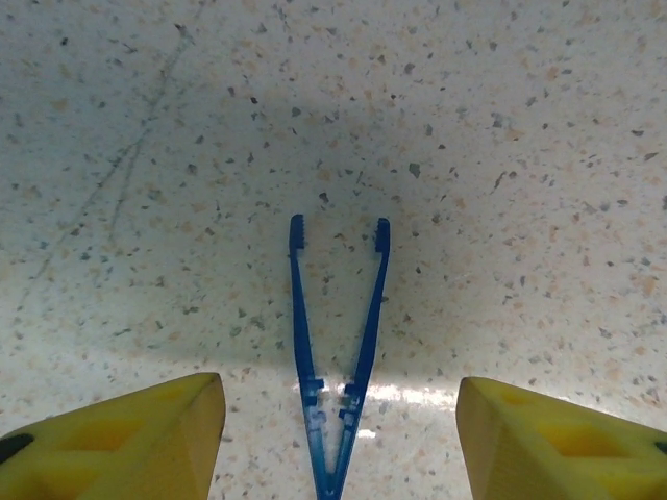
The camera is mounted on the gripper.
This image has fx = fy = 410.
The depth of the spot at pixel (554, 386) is 12 centimetres.
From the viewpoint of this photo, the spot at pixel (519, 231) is 12 centimetres away.
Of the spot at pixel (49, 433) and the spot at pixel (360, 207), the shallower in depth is the spot at pixel (49, 433).
